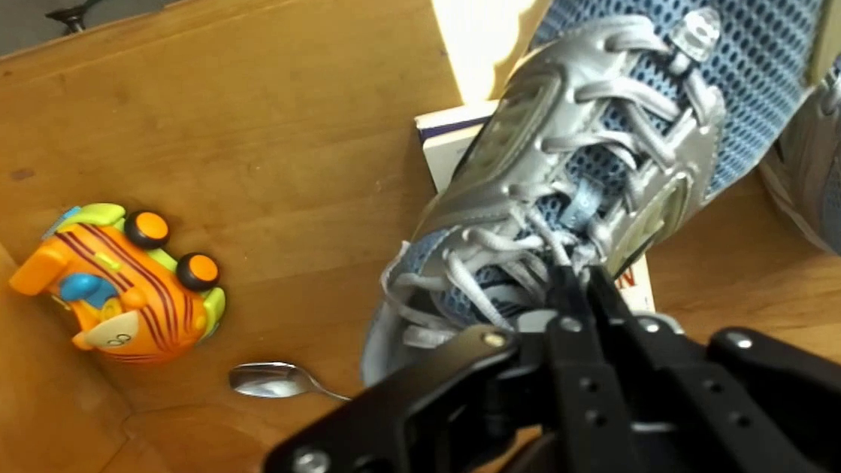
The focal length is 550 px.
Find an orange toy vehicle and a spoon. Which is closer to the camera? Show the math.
Orange toy vehicle: pixel (144, 299), depth ≈ 36.1 cm
Spoon: pixel (268, 380), depth ≈ 44.1 cm
Comparison: 36.1 < 44.1
Closer to the camera: orange toy vehicle
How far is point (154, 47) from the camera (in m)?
0.332
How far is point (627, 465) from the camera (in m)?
0.076
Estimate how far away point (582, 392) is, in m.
0.095
